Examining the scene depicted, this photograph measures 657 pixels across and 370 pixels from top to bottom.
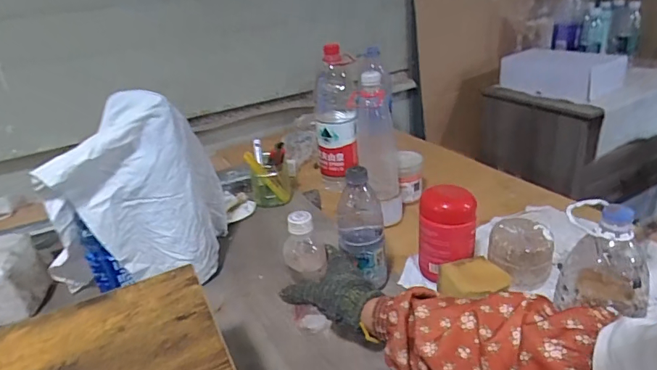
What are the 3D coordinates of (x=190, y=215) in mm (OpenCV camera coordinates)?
(-209, 47, 667)

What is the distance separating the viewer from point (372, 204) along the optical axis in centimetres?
64.5

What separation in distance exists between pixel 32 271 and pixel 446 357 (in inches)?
25.20

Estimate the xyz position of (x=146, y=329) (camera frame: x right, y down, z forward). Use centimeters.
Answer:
(-16.2, 12.9, 39.3)

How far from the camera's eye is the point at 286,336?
605 millimetres

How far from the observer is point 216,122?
1.276m

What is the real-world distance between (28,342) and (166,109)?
338 mm

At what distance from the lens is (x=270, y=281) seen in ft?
2.335

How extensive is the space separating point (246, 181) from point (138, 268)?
0.366m

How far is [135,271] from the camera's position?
0.661 m

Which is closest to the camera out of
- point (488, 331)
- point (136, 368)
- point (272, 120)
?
point (136, 368)

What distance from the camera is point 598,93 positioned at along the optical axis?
1.275 m

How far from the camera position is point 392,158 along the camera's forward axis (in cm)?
88.4

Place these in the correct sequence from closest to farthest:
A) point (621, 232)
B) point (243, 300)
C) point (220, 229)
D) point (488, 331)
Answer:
point (488, 331)
point (621, 232)
point (243, 300)
point (220, 229)

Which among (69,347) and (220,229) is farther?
(220,229)

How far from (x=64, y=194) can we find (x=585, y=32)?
148.6cm

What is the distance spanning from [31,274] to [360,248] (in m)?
0.517

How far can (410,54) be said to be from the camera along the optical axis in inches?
55.77

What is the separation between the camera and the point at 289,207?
36.32 inches

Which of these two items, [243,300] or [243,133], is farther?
[243,133]

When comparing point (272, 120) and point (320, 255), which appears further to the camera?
point (272, 120)

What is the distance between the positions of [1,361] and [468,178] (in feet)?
2.781

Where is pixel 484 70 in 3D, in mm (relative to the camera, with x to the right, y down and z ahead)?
(549, -406, 1559)
